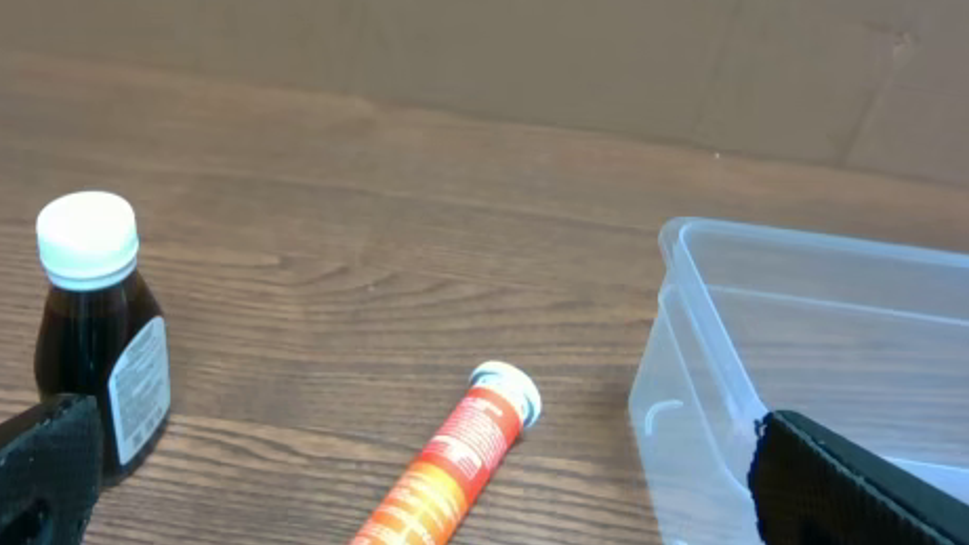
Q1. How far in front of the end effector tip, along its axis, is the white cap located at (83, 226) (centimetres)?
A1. 11.7

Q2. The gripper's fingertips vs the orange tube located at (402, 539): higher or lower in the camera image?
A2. higher

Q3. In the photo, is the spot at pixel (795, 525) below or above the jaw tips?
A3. below

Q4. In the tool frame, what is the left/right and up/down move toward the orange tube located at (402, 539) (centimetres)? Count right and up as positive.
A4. (-0.7, -13.0)

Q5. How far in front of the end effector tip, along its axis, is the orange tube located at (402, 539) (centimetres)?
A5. 8.1

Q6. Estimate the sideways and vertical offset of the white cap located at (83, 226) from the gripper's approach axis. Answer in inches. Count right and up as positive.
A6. (-4.2, -1.2)

